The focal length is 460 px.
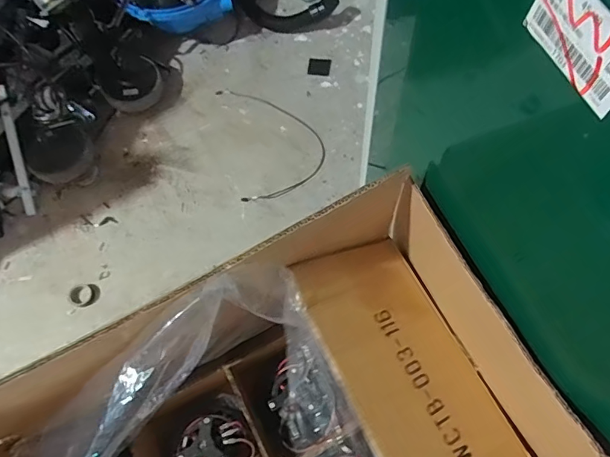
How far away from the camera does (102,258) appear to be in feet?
3.48

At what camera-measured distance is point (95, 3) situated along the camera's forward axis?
1.16 m

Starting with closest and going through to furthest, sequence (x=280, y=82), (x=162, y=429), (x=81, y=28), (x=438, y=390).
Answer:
(x=438, y=390)
(x=162, y=429)
(x=81, y=28)
(x=280, y=82)

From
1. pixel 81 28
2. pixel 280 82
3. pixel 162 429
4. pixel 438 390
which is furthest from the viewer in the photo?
pixel 280 82

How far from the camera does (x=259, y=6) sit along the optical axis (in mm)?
1321

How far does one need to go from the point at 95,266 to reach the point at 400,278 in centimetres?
74.7

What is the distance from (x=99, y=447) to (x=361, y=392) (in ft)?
0.80

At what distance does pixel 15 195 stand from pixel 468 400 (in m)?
1.08

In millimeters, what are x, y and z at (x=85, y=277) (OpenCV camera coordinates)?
(-483, 107, 1044)

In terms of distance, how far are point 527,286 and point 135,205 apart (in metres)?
0.90

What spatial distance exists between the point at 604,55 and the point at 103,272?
1.03m

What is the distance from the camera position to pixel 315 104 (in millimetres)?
1202

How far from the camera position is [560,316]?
1.633ft

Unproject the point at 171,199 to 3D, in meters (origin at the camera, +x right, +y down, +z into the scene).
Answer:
(-0.316, -0.070, 1.113)

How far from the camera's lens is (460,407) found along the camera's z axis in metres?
0.52

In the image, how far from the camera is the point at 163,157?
3.804 ft

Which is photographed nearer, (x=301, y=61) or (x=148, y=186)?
(x=148, y=186)

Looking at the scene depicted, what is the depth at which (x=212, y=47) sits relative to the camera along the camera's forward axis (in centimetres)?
129.7

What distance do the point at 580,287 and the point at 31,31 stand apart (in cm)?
119.6

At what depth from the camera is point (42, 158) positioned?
1.11 meters

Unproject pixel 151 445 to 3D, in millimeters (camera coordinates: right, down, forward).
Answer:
(-190, 272, 584)

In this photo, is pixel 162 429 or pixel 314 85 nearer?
pixel 162 429

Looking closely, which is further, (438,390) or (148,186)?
(148,186)
